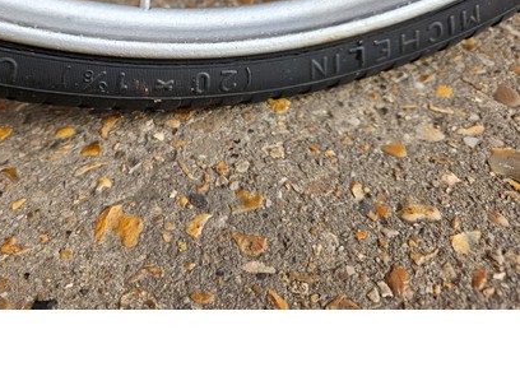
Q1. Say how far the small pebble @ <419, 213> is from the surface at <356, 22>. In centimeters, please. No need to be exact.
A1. approx. 8 cm

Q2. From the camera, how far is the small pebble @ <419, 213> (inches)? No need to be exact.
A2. approx. 18 in

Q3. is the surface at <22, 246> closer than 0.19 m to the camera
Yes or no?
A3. no

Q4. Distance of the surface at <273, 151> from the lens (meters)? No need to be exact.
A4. approx. 0.49 m

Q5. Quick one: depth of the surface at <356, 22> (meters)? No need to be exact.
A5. approx. 0.48 m

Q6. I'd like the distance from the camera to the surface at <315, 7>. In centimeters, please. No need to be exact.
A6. approx. 48 cm

